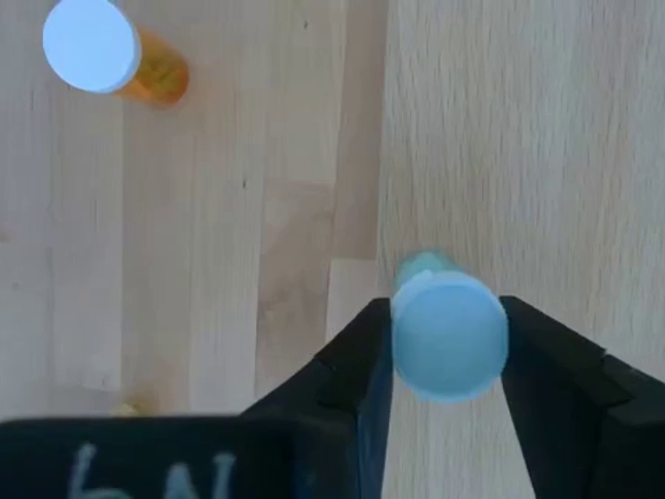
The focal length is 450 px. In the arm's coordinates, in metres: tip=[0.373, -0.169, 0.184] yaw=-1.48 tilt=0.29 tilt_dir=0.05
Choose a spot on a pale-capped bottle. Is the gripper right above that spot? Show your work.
Pale-capped bottle: at (445, 333)
Spot straight below the gripper: (440, 325)
Gap right in the picture ≈ 0.000 m
Gap up in the picture ≈ 0.001 m
Picture right, in the arm's axes = (cos(yaw), sin(yaw)) = (cos(-1.48), sin(-1.48)) = (0.091, -0.996)
Picture up, in the arm's axes = (-sin(yaw), cos(yaw)) = (0.996, 0.091)
Move = gap right · picture right + gap up · picture up = 0.000 · (0.091, -0.996) + 0.001 · (0.996, 0.091) = (0.001, 0.000) m
New position = tip + move = (0.373, -0.169) + (0.001, 0.000) = (0.374, -0.169) m
Distance to move = √(0.001² + 0.000²) = 0.001 m
Lined up (within 0.02 m)? 0.001 < 0.02, so yes
